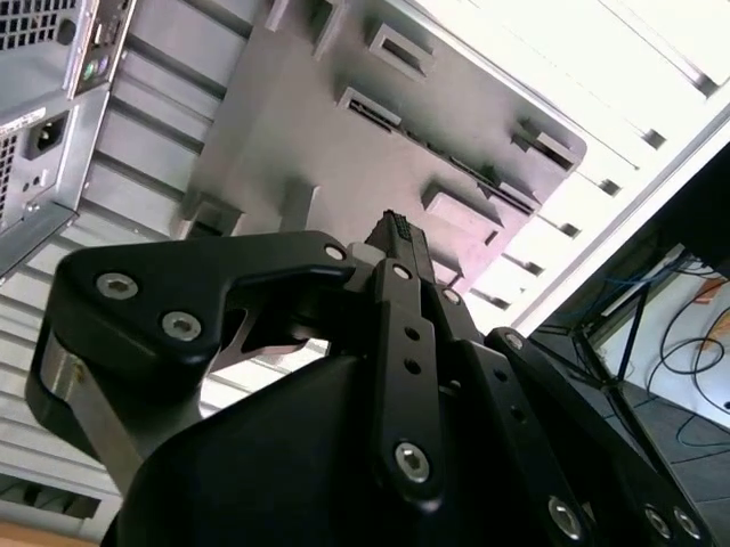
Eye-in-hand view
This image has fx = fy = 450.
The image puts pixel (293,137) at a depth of 0.286 meters.
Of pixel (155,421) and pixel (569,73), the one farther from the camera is pixel (569,73).
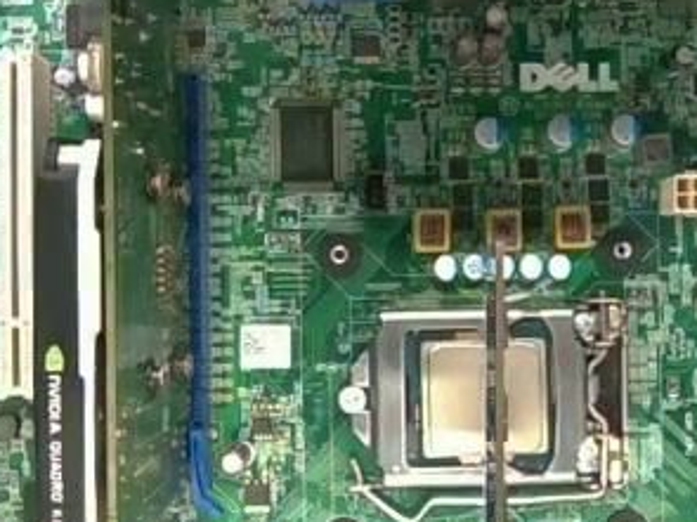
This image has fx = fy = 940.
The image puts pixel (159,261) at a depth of 0.208 meters.
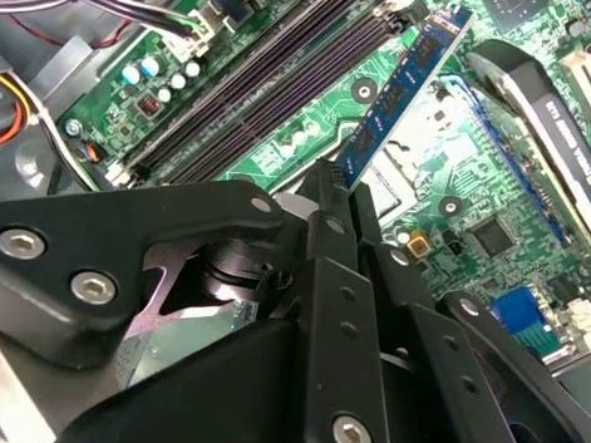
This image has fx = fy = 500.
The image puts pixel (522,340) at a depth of 0.257 meters.
